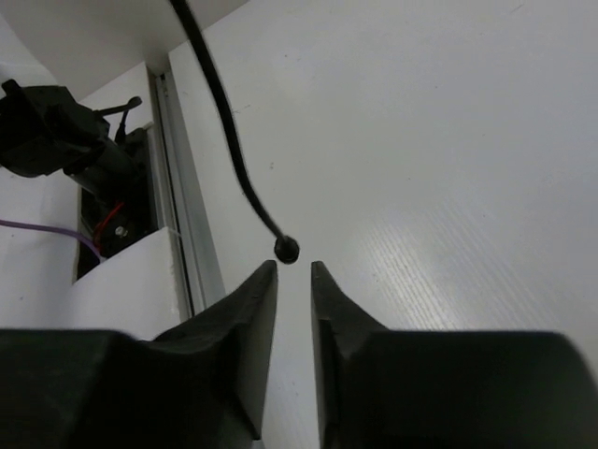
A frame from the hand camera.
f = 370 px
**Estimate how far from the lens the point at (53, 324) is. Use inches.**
14.7in, roughly.

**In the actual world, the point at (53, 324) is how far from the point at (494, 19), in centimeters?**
It comes to 55.1cm.

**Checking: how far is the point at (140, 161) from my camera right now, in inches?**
Roughly 18.0in from the viewpoint.

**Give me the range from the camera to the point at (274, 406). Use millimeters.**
That's 253mm.

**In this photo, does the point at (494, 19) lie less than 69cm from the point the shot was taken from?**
yes

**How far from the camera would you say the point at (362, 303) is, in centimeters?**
It's 26.8cm away.

